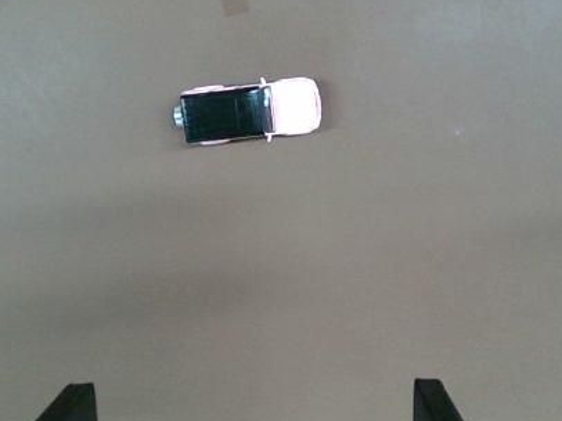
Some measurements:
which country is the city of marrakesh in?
morocco
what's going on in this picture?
a small pink and black toy vehicle is sitting on a plain brownish-grey surface, with the dark tips of a gripper at the bottom edge.
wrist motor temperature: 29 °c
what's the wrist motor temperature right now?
the wrist motor is at 29 °c.
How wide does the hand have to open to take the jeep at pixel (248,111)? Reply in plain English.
Edge to edge, the jeep at pixel (248,111) spans 5 cm.
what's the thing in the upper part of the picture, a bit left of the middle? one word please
car
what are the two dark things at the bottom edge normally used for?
gripping and picking things up
